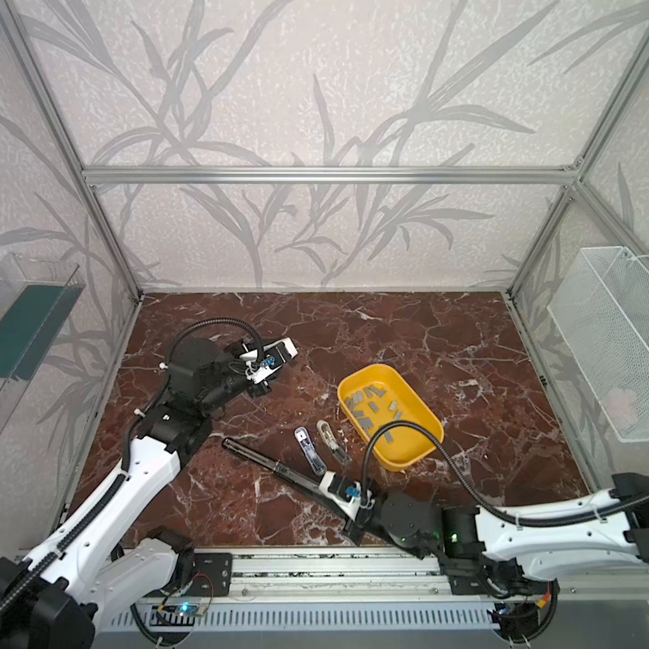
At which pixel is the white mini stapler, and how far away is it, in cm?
(331, 439), 90.7 cm
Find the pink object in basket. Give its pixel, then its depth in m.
(622, 404), 0.745 m
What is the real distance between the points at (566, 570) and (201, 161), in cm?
105.9
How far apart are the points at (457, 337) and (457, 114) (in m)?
0.570
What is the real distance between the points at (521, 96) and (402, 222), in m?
0.378
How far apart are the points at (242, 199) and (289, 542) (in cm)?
81.0
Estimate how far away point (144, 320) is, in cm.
116.8
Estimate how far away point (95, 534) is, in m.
0.432
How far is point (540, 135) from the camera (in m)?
0.919
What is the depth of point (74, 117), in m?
0.868
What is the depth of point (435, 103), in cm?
86.3
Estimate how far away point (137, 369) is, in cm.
106.2
